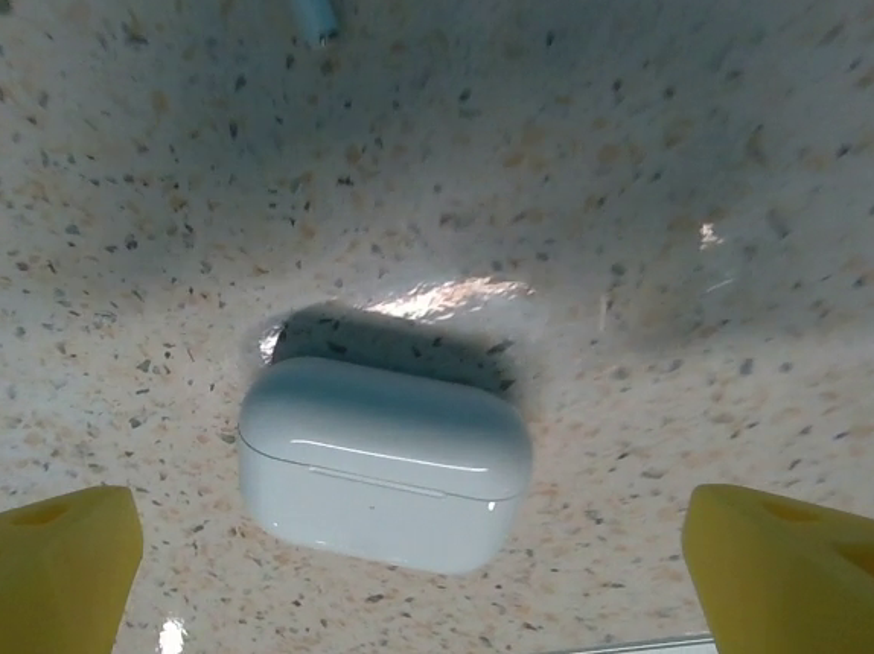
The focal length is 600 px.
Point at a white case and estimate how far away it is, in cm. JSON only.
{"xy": [376, 464], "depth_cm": 11.4}
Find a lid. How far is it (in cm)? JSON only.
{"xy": [349, 419], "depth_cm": 11.3}
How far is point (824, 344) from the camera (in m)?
0.11
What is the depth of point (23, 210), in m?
0.12
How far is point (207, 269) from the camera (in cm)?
12.1
